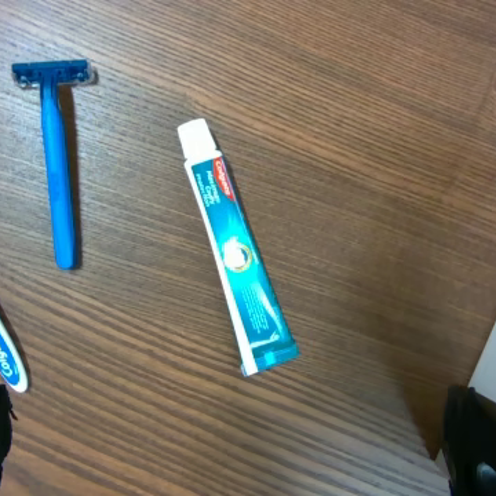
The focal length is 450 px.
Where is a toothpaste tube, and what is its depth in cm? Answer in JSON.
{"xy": [269, 349], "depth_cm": 25.5}
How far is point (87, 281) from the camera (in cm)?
25.5
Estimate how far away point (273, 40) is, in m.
0.251
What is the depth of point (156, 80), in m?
0.250
